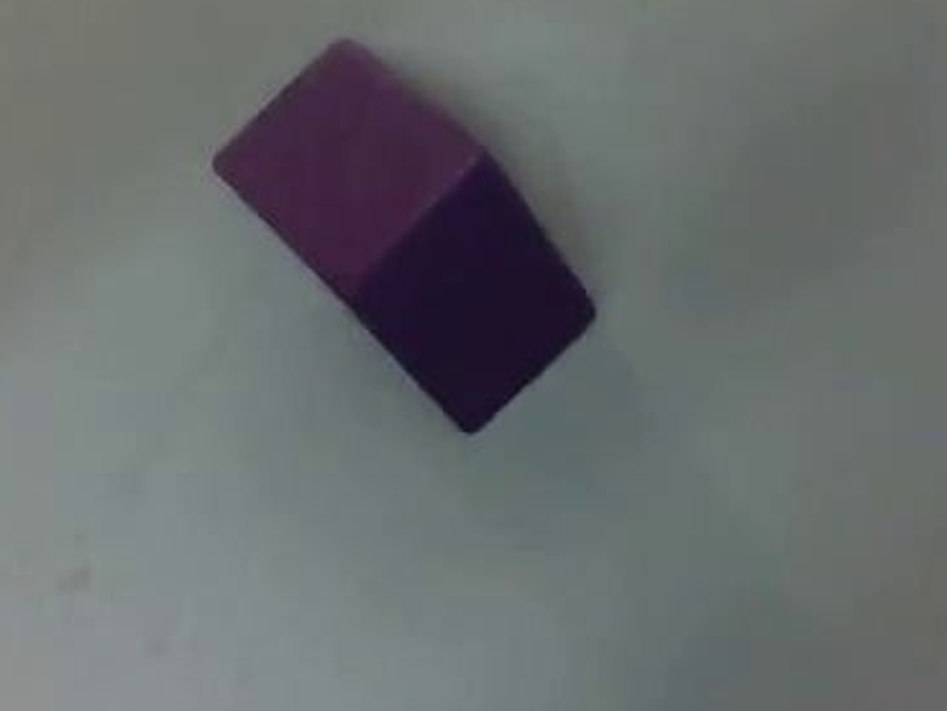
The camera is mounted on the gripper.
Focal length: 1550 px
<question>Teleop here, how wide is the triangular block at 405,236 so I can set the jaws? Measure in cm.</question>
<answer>2.8 centimeters</answer>
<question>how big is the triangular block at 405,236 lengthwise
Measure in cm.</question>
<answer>5.6 centimeters</answer>
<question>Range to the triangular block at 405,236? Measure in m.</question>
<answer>0.205 meters</answer>
